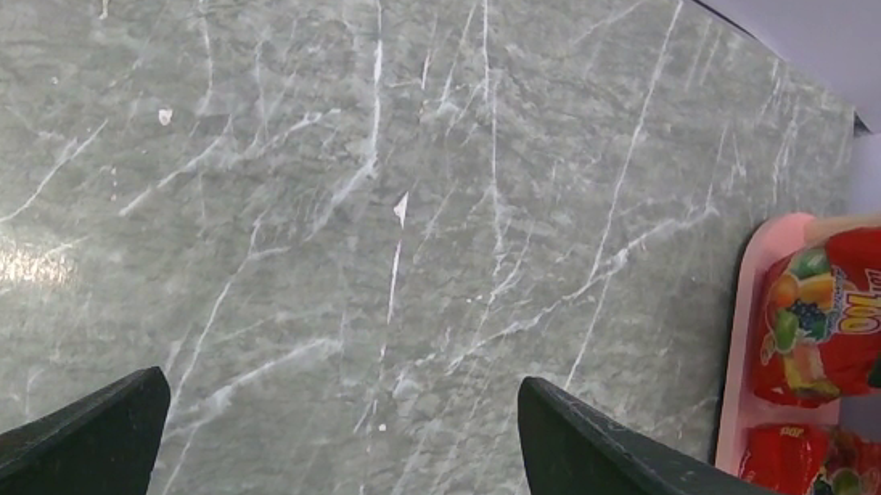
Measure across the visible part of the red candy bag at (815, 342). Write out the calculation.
Actual span ≈ 14.5 cm
Edge pixels: (815, 248), (815, 407)
Span in pixels = 407 − 248 = 159 px
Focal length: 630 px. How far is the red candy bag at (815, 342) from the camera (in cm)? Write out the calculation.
Distance = focal length × actual span / span in pixels = 630 × 14.5 / 159 = 57.5 cm
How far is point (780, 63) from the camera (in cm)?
69.0
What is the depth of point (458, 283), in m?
0.493
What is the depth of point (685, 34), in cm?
62.0
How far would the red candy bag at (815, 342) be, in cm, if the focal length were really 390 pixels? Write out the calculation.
Distance = focal length × actual span / span in pixels = 390 × 14.5 / 159 = 35.6 cm
